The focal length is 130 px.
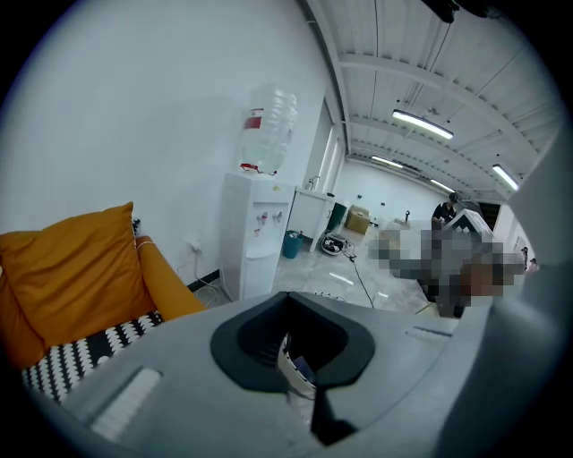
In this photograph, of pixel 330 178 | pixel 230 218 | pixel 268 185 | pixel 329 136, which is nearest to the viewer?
pixel 268 185

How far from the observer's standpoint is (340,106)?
228.6cm

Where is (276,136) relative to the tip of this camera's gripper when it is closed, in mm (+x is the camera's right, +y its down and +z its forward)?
(-51, -477, 462)

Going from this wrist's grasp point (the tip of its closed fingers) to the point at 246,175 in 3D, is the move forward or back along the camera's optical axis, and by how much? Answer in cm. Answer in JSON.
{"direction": "forward", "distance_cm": 46.7}

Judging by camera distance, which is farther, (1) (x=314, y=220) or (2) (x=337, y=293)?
(1) (x=314, y=220)

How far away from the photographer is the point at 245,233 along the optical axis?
612mm

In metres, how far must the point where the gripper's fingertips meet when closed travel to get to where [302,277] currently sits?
1.284

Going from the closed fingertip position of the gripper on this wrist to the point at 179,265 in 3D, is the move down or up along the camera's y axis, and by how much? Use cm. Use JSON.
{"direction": "down", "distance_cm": 18.2}

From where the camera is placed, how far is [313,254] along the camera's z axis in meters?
1.801

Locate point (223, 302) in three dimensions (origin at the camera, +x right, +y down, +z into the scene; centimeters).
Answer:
(-43.0, 53.9, 81.9)

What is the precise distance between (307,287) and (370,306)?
649 millimetres

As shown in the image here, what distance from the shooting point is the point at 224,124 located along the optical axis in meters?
0.604

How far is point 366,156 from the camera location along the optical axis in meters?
4.718

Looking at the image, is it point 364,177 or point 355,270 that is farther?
point 364,177

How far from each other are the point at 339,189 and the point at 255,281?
556.1 cm

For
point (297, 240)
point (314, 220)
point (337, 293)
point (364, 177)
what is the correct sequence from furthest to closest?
point (364, 177) > point (314, 220) > point (297, 240) > point (337, 293)

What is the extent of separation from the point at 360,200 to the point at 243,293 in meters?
5.730

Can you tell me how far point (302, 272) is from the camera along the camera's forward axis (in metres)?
1.375

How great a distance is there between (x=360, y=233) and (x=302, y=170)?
2747 millimetres

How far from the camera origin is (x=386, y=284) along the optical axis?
1.452 metres

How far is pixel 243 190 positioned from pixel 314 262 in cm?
132.5

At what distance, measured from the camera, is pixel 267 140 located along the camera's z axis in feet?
1.857

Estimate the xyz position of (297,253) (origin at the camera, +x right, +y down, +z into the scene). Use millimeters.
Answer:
(151, 342, 1621)

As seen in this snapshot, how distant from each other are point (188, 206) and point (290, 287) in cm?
99.3

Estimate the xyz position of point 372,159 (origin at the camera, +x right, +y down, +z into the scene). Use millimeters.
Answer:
(3498, -2668, 4595)

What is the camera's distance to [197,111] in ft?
1.484

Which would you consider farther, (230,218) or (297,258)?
(297,258)
